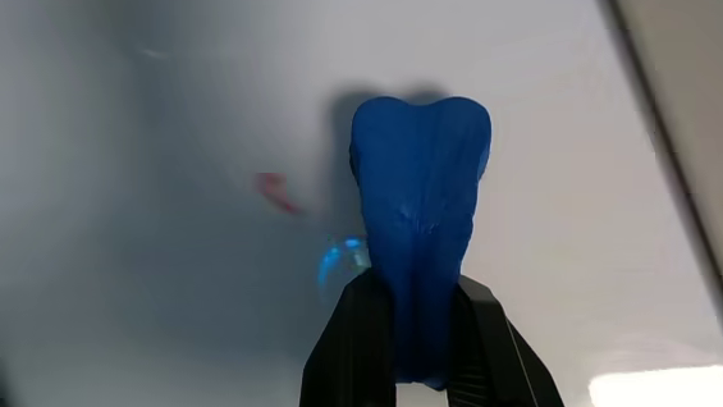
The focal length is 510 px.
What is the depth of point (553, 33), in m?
0.157
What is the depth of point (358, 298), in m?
0.108
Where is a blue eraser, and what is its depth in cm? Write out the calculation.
Location: (419, 158)
Opposite edges: (406, 381), (423, 105)
Apparent size = sqrt((423 - 406)^2 + (381 - 105)^2) = 277 px
Physical size ≈ 7.1 cm
Depth = focal length * physical size / apparent size = 510 * 7.1 / 277 = 13.1 cm
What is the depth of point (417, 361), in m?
0.120
